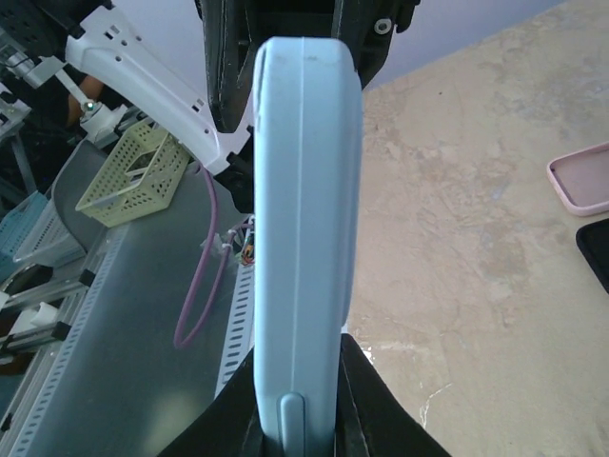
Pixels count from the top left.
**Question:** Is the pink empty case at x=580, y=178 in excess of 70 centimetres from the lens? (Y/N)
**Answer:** N.

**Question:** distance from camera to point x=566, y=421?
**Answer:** Approx. 26.6 centimetres.

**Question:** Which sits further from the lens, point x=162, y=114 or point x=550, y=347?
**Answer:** Point x=162, y=114.

